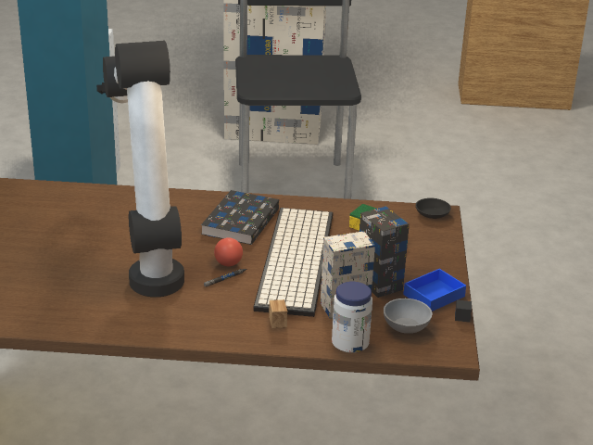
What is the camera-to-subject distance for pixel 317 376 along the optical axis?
10.535ft

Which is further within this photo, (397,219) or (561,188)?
(561,188)

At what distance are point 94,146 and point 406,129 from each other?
172.7cm

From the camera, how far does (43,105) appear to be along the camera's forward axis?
10.780 feet

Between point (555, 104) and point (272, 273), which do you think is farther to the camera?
point (555, 104)

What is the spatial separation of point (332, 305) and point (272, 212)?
0.445 metres

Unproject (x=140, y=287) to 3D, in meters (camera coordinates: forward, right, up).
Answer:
(2.336, -0.333, -0.139)

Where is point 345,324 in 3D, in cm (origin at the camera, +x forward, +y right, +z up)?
(215.6, 9.6, -20.1)

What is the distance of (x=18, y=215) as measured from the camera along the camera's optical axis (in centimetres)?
262.8

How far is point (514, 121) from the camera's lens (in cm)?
482.7

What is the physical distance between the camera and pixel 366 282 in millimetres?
2278

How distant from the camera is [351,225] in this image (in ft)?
8.596

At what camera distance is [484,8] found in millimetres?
4748

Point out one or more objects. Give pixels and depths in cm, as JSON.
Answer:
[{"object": "ball", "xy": [228, 251], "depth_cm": 242.0}, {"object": "block", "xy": [463, 311], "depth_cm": 228.7}]

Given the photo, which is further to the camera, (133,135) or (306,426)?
(306,426)

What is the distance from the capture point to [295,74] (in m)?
4.013

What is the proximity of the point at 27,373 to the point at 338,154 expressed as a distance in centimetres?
168.2

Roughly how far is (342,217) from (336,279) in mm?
441
